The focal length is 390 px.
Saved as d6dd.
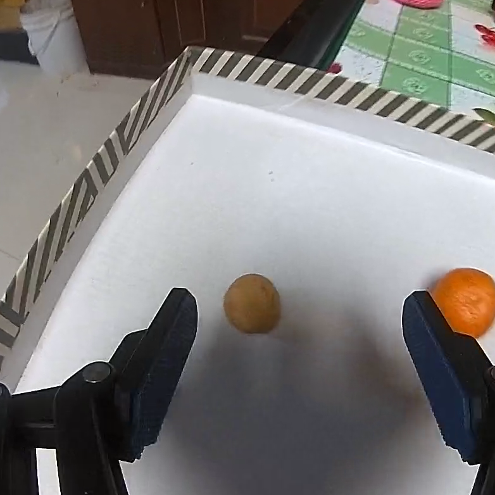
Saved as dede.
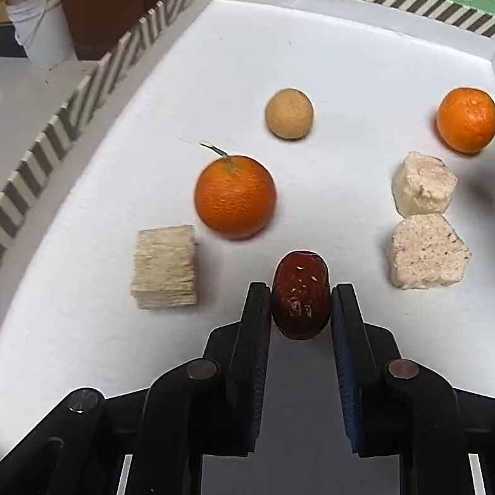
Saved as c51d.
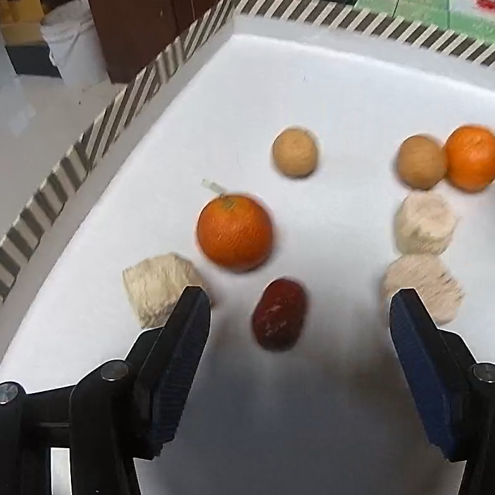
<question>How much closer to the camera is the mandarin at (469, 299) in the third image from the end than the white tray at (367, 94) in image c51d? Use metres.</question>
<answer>0.096</answer>
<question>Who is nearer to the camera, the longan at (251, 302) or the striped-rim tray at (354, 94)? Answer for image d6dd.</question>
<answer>longan</answer>
